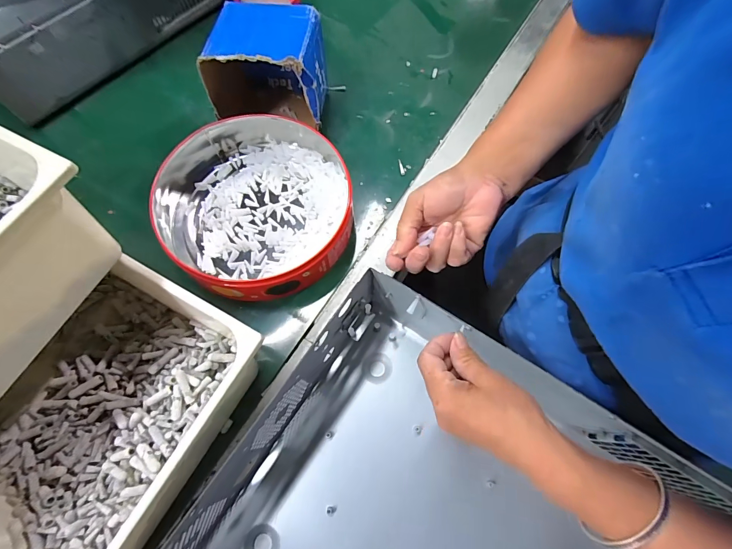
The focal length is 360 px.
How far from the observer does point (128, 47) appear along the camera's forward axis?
1.831 feet

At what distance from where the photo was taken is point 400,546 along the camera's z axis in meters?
0.350

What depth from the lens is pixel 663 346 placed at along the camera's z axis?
189 millimetres

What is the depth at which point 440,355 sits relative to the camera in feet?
0.953

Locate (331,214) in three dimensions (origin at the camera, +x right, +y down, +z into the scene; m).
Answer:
(-0.045, -0.080, 0.480)

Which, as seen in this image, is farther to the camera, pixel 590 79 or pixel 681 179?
pixel 590 79

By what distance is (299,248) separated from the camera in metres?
0.478

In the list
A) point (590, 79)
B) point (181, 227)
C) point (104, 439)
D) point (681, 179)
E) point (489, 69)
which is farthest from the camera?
point (489, 69)

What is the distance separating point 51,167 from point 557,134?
39.0cm

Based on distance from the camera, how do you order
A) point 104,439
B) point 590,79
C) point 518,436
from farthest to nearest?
point 104,439, point 590,79, point 518,436

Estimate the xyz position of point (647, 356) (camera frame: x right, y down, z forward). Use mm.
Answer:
(157, 46, 201)

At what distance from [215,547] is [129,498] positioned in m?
0.092

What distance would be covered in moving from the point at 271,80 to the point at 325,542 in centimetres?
60.4

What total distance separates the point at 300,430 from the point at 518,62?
25.39 inches

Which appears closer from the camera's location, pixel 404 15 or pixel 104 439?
pixel 104 439

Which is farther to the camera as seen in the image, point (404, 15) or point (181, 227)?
point (404, 15)

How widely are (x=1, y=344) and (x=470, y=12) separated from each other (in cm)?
80.6

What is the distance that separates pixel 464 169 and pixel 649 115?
0.148m

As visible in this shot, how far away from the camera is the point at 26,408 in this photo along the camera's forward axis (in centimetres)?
39.8

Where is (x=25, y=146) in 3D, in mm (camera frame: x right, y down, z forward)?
(-249, -93, 263)

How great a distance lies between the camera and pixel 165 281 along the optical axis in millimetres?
345

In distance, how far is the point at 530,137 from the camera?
30.5 centimetres

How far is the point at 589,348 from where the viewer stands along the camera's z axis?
0.950 ft
